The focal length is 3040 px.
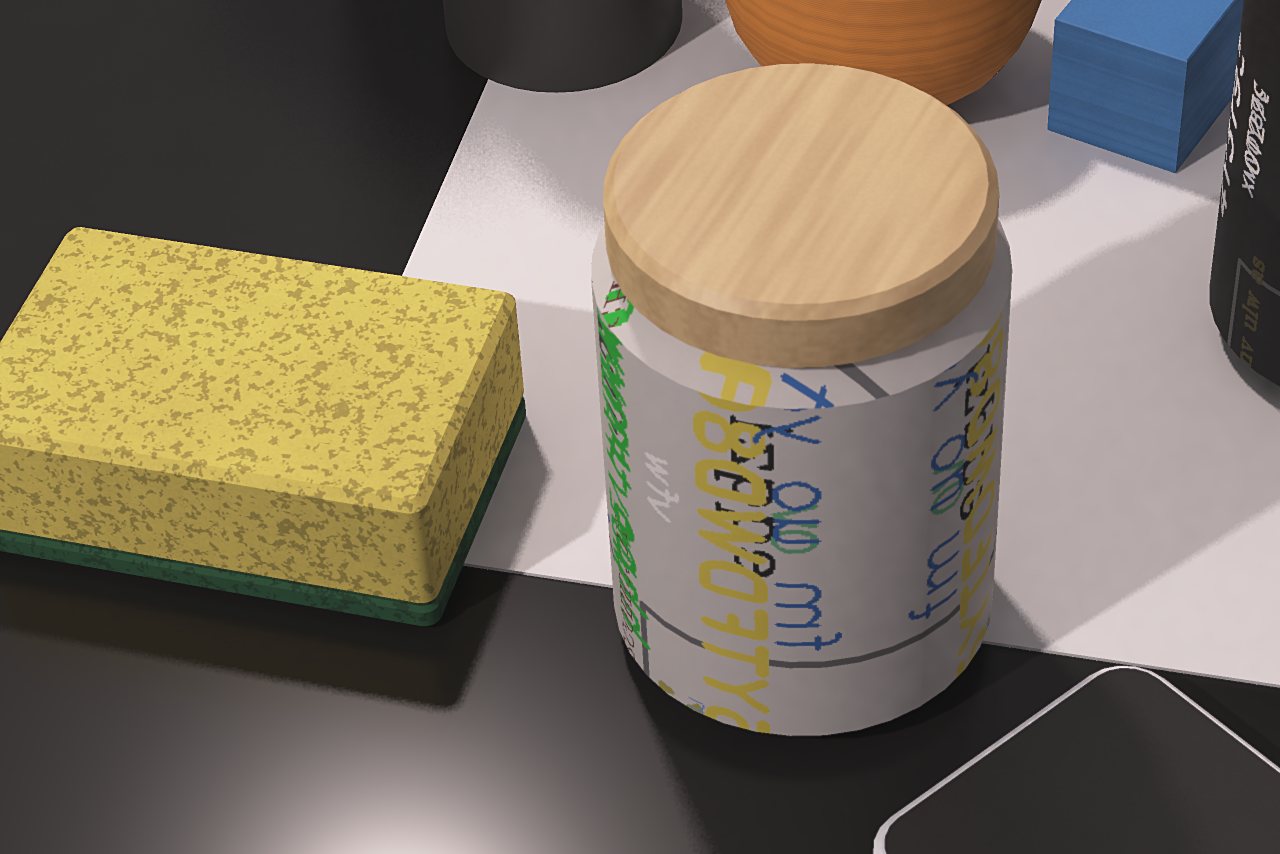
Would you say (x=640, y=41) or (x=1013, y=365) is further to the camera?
(x=640, y=41)

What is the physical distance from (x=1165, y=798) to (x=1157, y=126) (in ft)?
0.64

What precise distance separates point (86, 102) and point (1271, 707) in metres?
0.33

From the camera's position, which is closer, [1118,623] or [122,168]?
[1118,623]

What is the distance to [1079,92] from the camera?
71.6 centimetres

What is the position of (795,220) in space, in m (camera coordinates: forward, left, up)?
(0.534, -0.027, 0.036)

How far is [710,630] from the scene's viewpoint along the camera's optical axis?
0.58 metres

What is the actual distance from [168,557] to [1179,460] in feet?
0.70

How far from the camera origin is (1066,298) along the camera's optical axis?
686 millimetres

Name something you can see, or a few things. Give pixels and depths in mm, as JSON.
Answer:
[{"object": "jar", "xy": [802, 395], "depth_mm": 529}]

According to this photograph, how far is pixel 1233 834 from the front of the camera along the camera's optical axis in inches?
22.34

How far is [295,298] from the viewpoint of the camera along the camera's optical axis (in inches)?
25.28

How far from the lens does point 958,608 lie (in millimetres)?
585

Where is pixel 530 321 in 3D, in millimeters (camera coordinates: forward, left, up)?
(688, 25, 24)

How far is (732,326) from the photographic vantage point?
522 millimetres

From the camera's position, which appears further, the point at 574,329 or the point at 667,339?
the point at 574,329

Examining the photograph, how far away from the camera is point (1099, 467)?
2.125ft

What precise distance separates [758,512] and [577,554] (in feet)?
0.31
